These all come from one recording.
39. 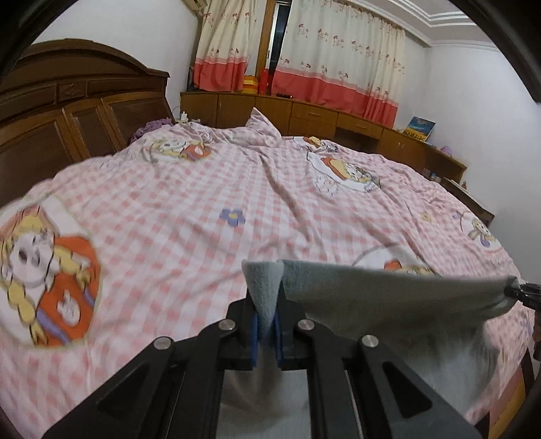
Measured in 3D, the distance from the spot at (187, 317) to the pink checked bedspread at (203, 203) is 25.5 centimetres.
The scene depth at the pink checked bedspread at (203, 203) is 43.3 centimetres.
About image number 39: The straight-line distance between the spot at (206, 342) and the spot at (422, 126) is 325.7 centimetres.
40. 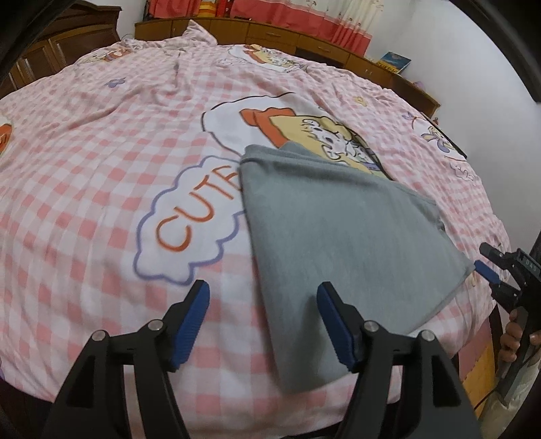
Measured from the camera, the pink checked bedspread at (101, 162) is 17.2 centimetres away.
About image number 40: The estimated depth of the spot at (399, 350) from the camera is 6.0 centimetres.
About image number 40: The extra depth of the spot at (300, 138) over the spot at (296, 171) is 7.4 centimetres.
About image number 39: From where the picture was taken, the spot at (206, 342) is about 6.5 centimetres away.
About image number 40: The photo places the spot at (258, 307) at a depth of 13.3 centimetres.
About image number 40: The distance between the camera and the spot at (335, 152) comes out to 27.3 centimetres.
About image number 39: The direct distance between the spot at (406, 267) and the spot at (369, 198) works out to 28.7 centimetres.
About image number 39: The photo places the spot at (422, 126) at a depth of 192.8 centimetres.
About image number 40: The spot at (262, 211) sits 15.8 centimetres from the camera.
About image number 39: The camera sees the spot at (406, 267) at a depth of 39.6 centimetres.
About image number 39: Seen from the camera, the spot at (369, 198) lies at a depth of 60.7 centimetres.
